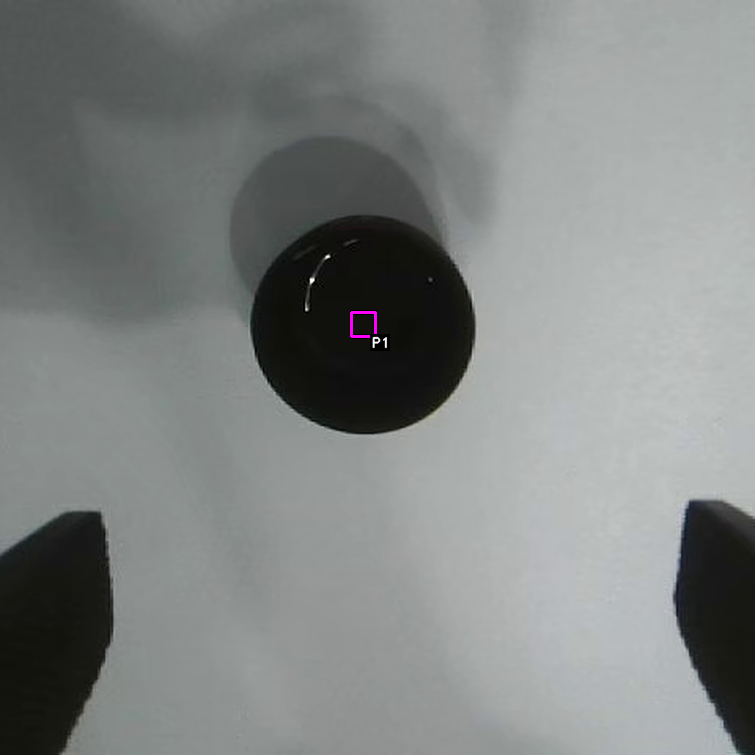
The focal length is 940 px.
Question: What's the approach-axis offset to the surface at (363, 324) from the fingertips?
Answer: approx. 8.7cm

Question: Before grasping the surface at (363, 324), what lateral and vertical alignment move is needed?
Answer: left: 0.6cm; up: 1.1cm

